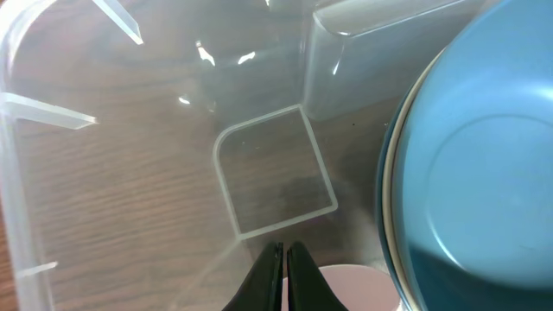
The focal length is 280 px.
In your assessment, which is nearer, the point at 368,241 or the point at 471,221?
the point at 471,221

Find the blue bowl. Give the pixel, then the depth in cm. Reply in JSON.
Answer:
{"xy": [475, 173], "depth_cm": 15.2}

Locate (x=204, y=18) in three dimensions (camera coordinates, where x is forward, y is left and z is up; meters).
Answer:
(0.216, 0.058, 0.106)

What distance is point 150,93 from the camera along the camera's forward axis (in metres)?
0.21

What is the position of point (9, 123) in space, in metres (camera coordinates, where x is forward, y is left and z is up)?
(0.218, 0.211, 0.025)

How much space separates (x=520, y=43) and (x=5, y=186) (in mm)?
337

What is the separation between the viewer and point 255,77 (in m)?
0.21

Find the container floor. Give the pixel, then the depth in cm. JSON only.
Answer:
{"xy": [155, 190], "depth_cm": 20.1}

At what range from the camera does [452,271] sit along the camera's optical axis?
5.75 inches

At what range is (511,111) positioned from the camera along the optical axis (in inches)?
5.94

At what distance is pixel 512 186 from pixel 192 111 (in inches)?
8.04

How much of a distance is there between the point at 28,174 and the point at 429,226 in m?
0.28

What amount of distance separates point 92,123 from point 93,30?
0.08 meters

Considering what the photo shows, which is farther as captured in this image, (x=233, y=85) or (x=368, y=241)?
(x=233, y=85)

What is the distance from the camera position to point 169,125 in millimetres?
206

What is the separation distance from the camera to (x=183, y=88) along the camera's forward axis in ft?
0.69

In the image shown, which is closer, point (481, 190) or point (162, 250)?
point (481, 190)

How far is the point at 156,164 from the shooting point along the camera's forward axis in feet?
0.67

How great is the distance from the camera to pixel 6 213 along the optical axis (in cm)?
20.7
